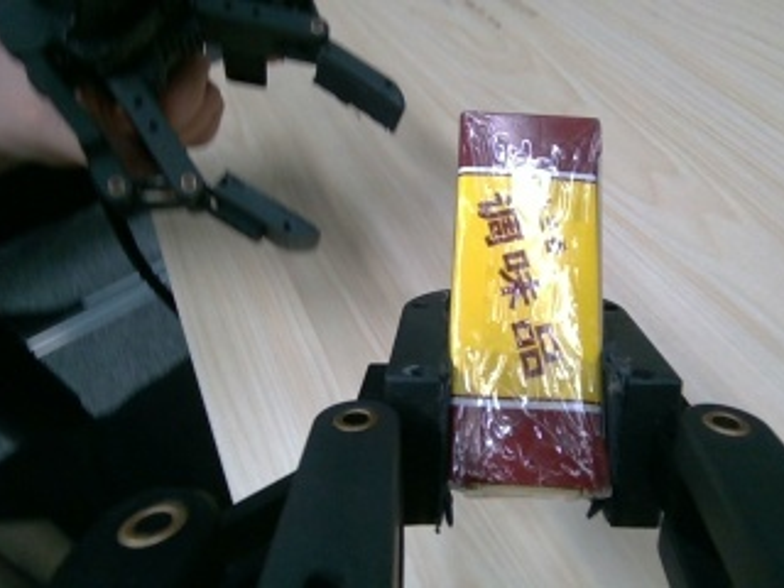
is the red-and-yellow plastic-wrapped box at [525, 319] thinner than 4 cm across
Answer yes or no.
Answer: Yes
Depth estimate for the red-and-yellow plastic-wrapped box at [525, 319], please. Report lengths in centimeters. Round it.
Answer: 8 cm
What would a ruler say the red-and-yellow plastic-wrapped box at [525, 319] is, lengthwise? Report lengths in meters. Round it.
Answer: 0.06 m
